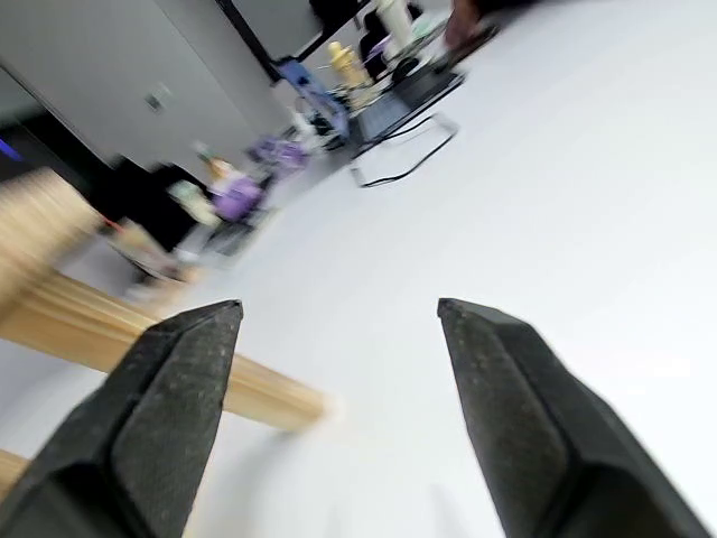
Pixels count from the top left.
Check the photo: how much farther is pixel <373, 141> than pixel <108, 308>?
0.449 meters.
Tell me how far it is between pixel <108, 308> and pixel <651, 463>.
0.175 meters.
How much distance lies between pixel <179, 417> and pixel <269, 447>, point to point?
0.196 meters.
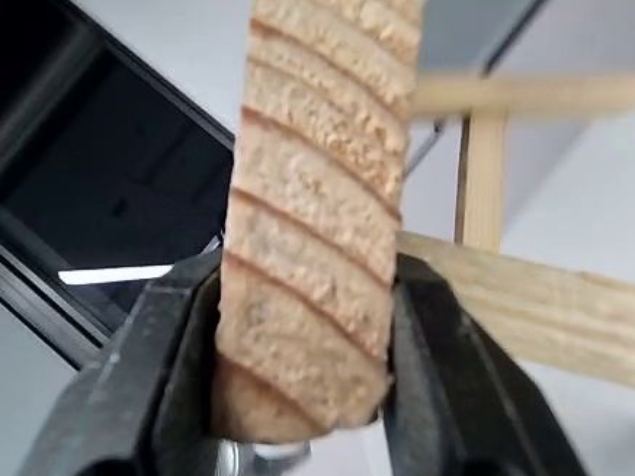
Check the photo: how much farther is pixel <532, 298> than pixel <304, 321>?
0.043 meters.
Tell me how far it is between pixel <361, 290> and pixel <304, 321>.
0.010 meters.
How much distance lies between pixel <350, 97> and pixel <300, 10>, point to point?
0.020 meters.
